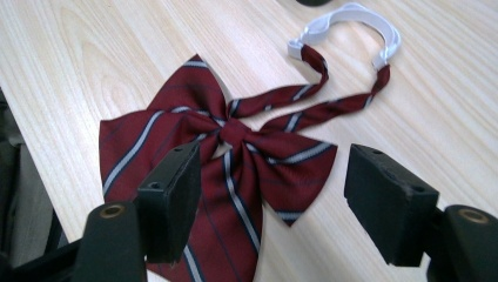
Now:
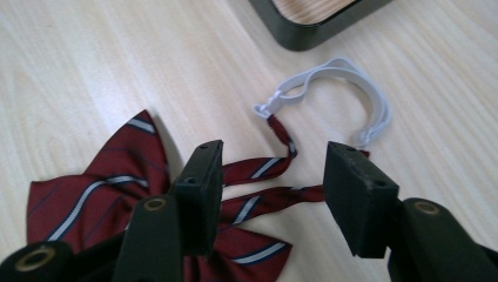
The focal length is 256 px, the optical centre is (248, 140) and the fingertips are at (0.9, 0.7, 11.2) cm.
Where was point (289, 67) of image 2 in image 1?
[310, 18]
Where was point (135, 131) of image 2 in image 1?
[188, 73]
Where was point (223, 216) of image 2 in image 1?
[274, 129]
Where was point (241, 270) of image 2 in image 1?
[292, 171]
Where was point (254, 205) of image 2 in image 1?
[298, 118]
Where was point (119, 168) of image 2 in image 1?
[177, 102]
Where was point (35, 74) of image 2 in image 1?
[99, 42]
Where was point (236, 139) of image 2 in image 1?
[274, 74]
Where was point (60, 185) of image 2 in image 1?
[126, 119]
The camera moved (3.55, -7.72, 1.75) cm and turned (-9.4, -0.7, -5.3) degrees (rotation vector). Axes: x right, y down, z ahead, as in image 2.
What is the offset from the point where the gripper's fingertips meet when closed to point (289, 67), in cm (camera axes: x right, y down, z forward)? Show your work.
In image 1: (310, 18)
Lens distortion: small
Without the rotation = (310, 18) rotated by (9.4, 0.7, 5.3) degrees = (334, -32)
Shift in y = -32 - 67 = -99 px
Pixels from centre = -32 - 140 = -172 px
Depth = (focal length * move down - pixels from centre * move ahead) / shift = (256 * (-7.72) - (-172) * 1.75) / (-99) = (-1976.32 - (-301)) / (-99) = -1675.32 / (-99) = 16.9 cm
Right of the camera = (x - centre x) * depth / focal length = (289 - 248) * 16.9 / 256 = 2.7 cm
Down from the camera = (y - centre y) * depth / focal length = (67 - 140) * 16.9 / 256 = -4.8 cm
Offset = (right, down, depth) - fingertips = (2.7, -4.8, 16.9) - (0.9, 0.7, 11.2) = (1.8, -5.5, 5.7) cm
If I closed now, would that point be between the fingertips? no
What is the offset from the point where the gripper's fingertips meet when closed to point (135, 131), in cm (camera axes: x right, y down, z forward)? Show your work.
In image 1: (188, 73)
Lens distortion: small
Without the rotation = (188, 73) rotated by (9.4, 0.7, 5.3) degrees = (197, 20)
Shift in y = 20 - 131 = -111 px
Pixels from centre = 20 - 140 = -120 px
Depth = (focal length * move down - pixels from centre * move ahead) / shift = (256 * (-7.72) - (-120) * 1.75) / (-111) = (-1976.32 - (-210)) / (-111) = -1766.32 / (-111) = 15.9 cm
Right of the camera = (x - centre x) * depth / focal length = (135 - 248) * 15.9 / 256 = -7.0 cm
Down from the camera = (y - centre y) * depth / focal length = (131 - 140) * 15.9 / 256 = -0.6 cm
Offset = (right, down, depth) - fingertips = (-7.0, -0.6, 15.9) - (0.9, 0.7, 11.2) = (-7.9, -1.3, 4.7) cm
If I closed now, would that point be between the fingertips? no
